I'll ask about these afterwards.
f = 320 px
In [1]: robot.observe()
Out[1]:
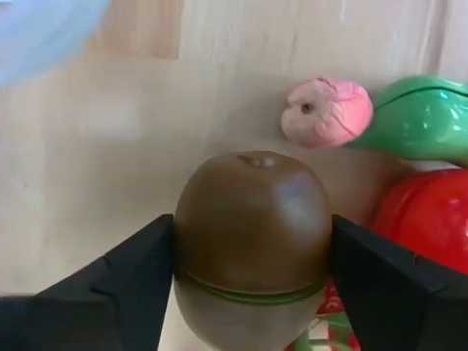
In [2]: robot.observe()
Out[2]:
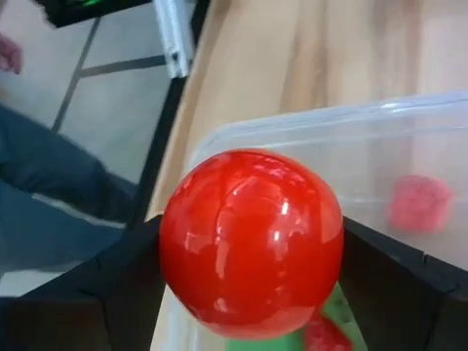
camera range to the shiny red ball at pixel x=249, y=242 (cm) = 7.7
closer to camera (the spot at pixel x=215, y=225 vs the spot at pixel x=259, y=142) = spot at pixel x=215, y=225
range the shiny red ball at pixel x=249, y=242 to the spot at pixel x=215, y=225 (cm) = 1.0
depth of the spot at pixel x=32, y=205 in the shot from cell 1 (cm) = 11.5
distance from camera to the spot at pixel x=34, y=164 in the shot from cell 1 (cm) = 11.2
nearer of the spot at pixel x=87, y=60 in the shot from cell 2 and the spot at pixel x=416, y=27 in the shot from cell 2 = spot at pixel x=416, y=27 in the shot from cell 2
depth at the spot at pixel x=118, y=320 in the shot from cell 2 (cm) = 6.3
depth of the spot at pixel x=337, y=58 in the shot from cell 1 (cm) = 12.1
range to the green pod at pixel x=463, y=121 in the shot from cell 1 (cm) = 10.5
